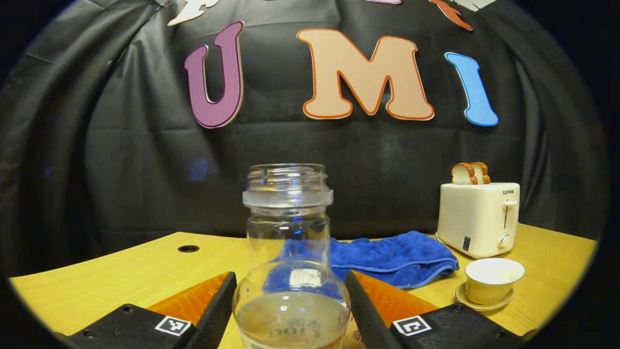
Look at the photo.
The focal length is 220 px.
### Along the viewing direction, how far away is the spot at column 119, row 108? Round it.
Approximately 49 cm

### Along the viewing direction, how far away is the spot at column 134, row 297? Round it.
Approximately 19 cm

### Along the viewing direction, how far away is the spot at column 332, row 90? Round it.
Approximately 49 cm

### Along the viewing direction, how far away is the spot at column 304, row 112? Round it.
Approximately 50 cm

